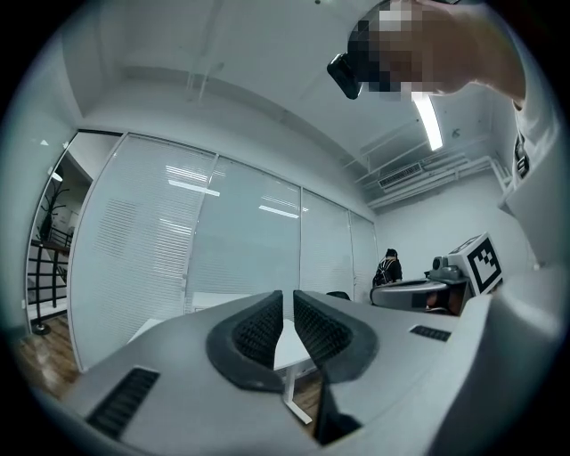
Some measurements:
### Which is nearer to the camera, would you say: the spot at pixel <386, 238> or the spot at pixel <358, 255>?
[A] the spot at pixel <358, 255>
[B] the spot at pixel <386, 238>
[A]

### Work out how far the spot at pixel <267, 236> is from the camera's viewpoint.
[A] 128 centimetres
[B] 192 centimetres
[A]

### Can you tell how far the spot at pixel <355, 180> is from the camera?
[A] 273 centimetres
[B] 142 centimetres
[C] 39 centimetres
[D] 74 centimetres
[A]

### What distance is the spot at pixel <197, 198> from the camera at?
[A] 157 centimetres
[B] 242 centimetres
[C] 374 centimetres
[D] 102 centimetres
[D]

